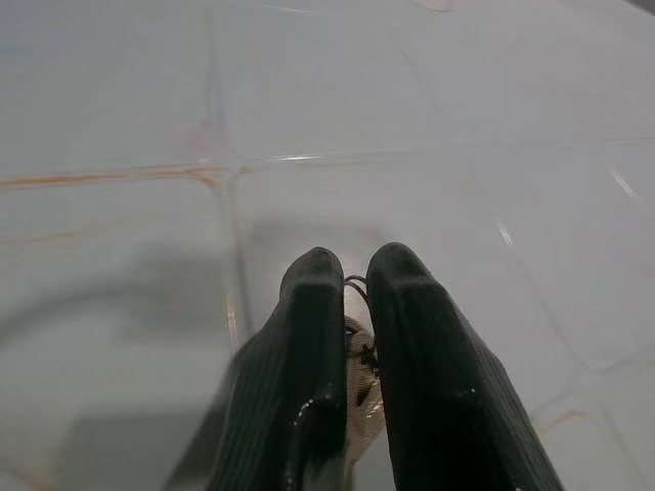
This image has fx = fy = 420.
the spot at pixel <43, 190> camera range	0.113 m
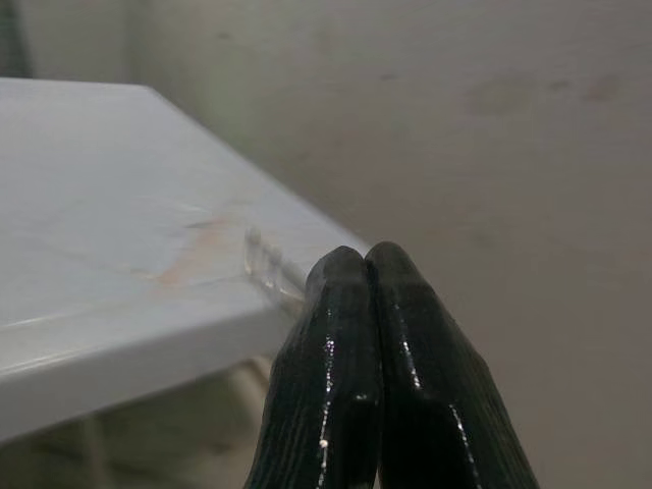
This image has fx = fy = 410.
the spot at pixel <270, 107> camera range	0.905 m
